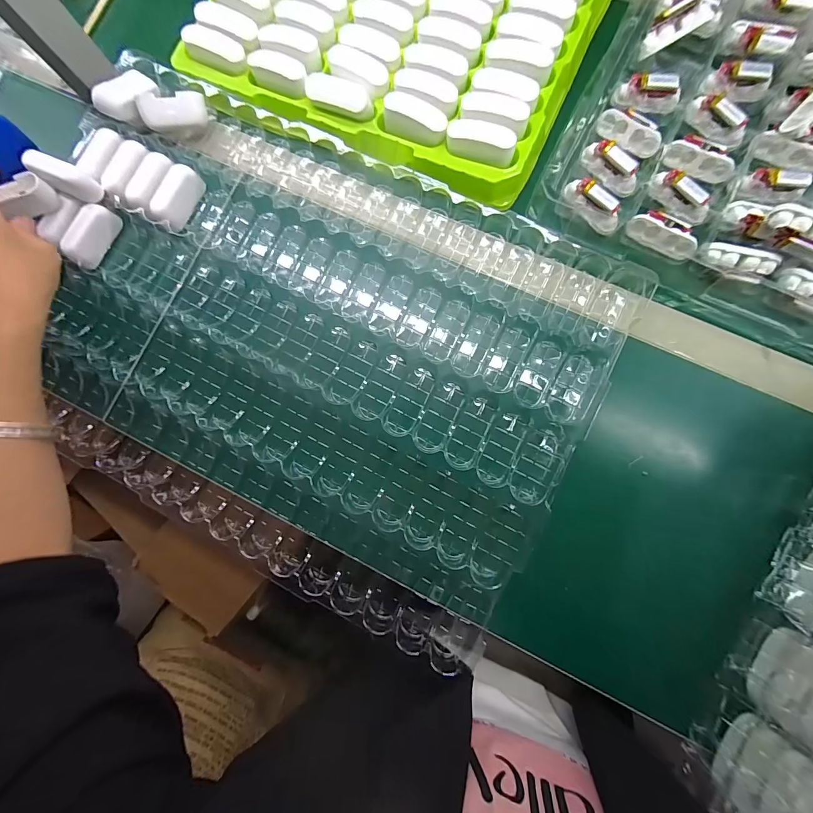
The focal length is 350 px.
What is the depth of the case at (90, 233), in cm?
35.6
